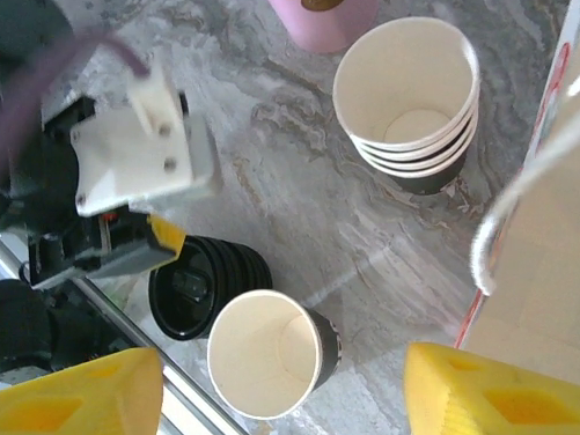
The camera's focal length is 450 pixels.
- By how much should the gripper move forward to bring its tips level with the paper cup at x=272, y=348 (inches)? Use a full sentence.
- In the gripper's forward direction, the gap from the tips to the paper cup at x=272, y=348 measures 9.8 inches.
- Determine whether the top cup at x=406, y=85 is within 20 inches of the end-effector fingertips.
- Yes
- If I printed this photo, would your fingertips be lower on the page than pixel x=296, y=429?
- No.
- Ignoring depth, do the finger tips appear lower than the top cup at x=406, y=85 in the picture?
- Yes.
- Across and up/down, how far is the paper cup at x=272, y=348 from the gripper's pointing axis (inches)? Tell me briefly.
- It's 0.2 inches to the left and 9.2 inches down.
